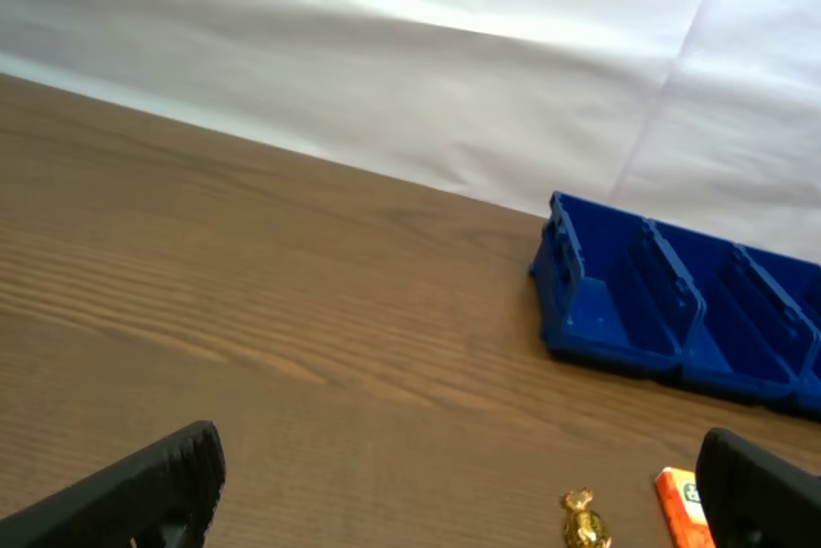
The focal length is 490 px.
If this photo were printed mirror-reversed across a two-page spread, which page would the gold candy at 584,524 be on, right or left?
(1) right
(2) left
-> (2)
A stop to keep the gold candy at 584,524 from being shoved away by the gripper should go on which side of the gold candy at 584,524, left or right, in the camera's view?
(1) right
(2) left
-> (1)
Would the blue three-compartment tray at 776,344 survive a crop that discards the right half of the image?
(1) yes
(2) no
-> (2)
